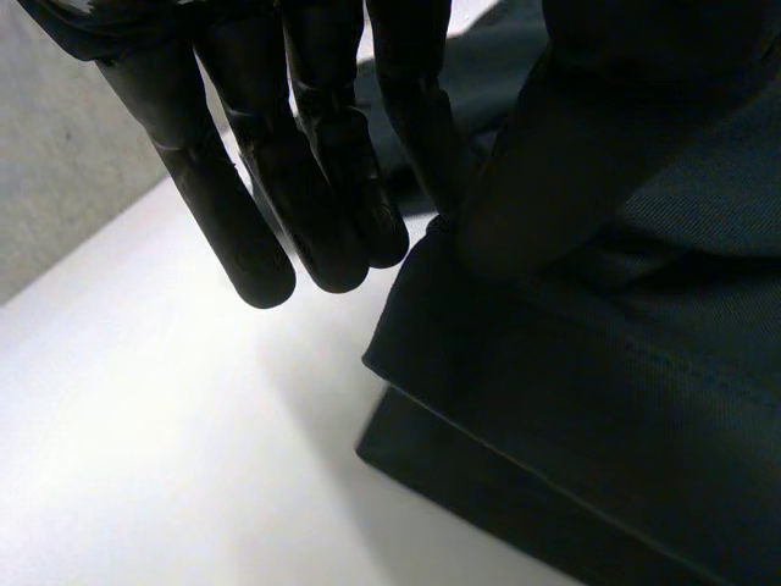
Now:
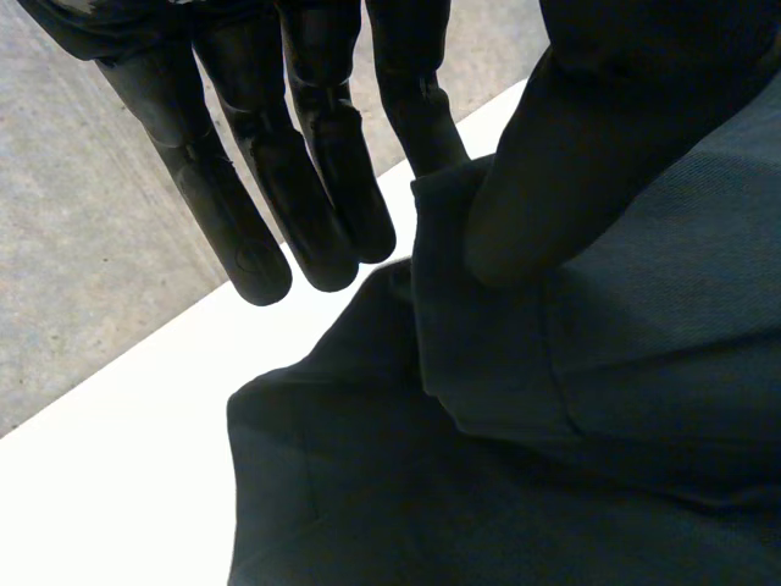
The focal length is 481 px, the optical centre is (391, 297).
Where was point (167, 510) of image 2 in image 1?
[173, 301]
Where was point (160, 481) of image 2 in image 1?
[167, 283]
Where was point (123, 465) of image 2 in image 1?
[137, 275]
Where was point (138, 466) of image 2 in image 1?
[149, 275]
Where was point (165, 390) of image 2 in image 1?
[168, 220]
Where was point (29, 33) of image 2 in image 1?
out of view
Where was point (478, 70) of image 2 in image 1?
out of view
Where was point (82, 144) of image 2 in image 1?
out of view
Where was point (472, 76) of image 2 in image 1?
out of view
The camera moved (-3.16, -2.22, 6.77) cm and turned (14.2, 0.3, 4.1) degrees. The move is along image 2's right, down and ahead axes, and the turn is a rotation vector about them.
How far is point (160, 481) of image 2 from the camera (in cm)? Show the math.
Match in image 1: (167, 283)
Lens distortion: small
Corrected for the turn = (167, 283) rotated by (-14.2, -0.3, -4.1) degrees = (161, 421)
Shift in y = 421 - 481 = -60 px
Pixels from centre = 421 - 297 = 124 px
Depth = (focal length * move down - pixels from centre * move ahead) / shift = (481 * (-2.22) - 124 * 6.77) / (-60) = (-1067.82 - 839.48) / (-60) = -1907.3 / (-60) = 31.8 cm
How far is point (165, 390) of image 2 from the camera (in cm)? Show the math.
Match in image 1: (168, 220)
Lens distortion: small
Corrected for the turn = (168, 220) rotated by (-14.2, -0.3, -4.1) degrees = (165, 356)
Shift in y = 356 - 390 = -34 px
Pixels from centre = 356 - 297 = 59 px
Depth = (focal length * move down - pixels from centre * move ahead) / shift = (481 * (-2.22) - 59 * 6.77) / (-34) = (-1067.82 - 399.43) / (-34) = -1467.25 / (-34) = 43.2 cm
